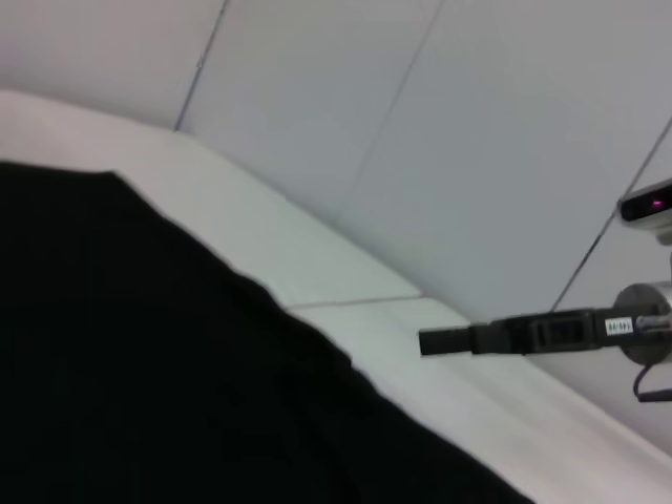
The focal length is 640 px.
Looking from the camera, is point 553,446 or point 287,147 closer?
point 553,446

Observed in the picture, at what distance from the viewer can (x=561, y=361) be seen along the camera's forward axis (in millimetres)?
927

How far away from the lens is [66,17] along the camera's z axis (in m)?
0.947

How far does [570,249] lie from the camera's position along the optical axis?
3.011 feet

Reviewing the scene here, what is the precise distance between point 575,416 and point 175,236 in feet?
1.741

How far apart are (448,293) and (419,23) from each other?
42.9 cm

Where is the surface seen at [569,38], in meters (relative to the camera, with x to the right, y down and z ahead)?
(0.339, -0.307, 0.912)

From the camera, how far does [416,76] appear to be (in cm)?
102.1

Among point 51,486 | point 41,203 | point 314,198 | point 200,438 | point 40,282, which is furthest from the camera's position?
point 314,198

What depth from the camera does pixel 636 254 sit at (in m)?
0.876

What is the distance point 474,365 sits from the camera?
79.2cm

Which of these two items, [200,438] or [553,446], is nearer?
[200,438]

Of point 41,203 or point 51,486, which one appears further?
point 41,203

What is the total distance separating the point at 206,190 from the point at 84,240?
0.370 m

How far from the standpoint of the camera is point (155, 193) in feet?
2.684

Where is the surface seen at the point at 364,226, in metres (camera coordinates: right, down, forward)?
(0.060, -0.049, 1.075)

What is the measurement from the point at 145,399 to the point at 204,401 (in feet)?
0.143

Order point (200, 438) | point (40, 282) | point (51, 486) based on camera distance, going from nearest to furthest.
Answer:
point (51, 486) < point (200, 438) < point (40, 282)

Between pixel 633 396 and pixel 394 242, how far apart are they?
41.2 cm

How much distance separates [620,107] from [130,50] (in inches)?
30.01

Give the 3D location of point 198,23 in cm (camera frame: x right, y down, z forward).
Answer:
(-23.4, -41.6, 115.5)

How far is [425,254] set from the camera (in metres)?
1.024

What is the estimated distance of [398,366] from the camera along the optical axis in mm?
674
